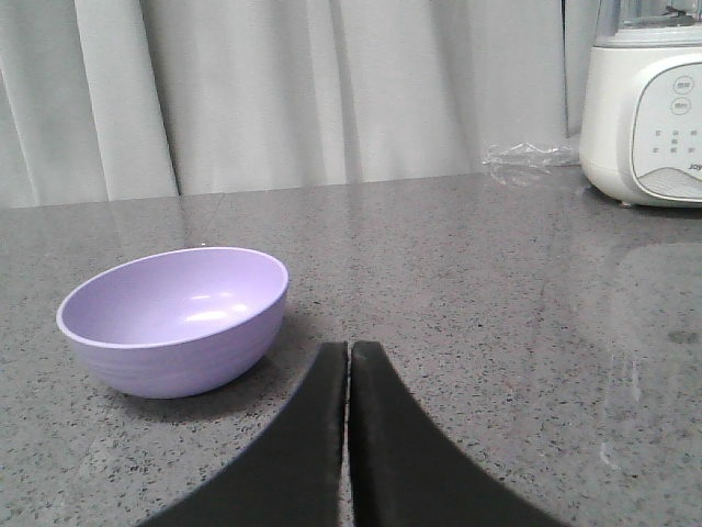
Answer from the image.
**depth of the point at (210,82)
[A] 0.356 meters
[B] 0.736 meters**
B

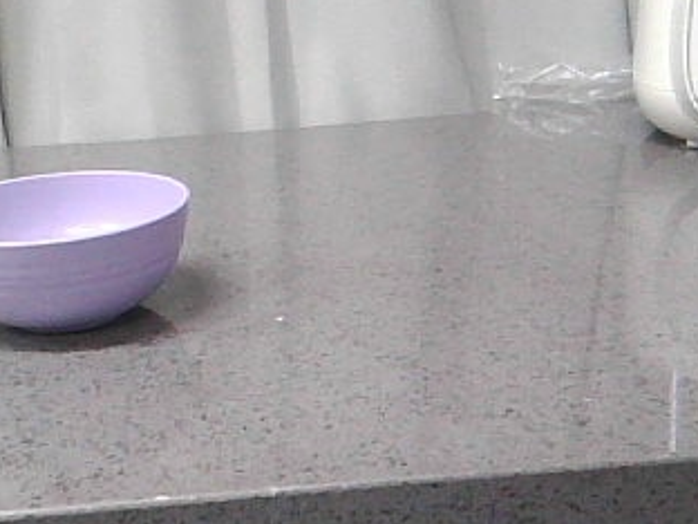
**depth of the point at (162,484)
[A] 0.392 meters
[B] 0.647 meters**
A

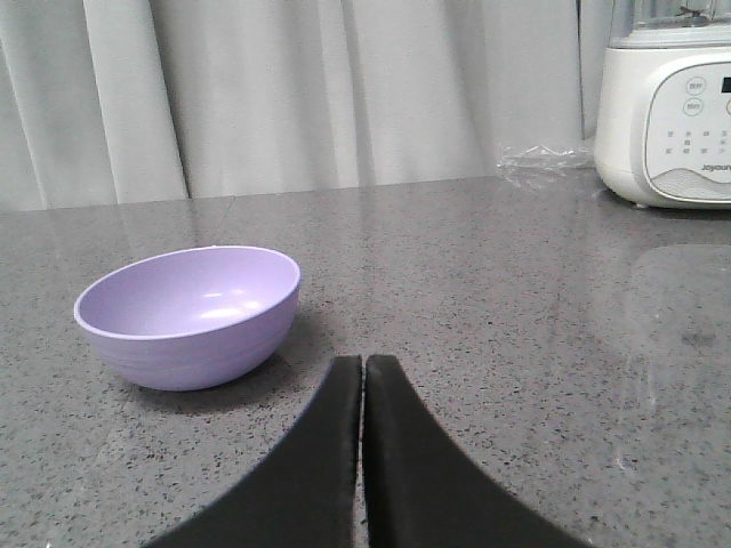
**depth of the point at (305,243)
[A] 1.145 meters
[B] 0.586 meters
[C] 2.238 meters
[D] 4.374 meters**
B

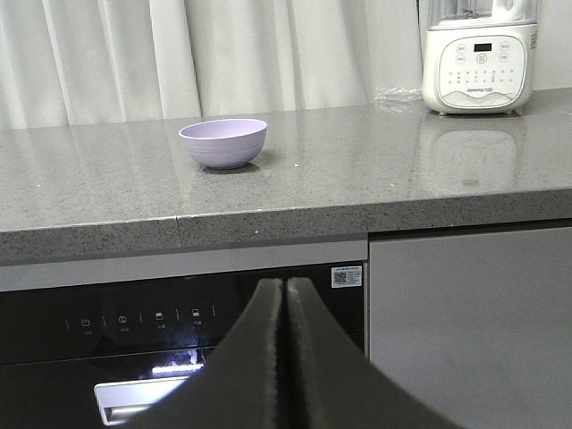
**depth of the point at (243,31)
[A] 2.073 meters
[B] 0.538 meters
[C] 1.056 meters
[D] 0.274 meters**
C

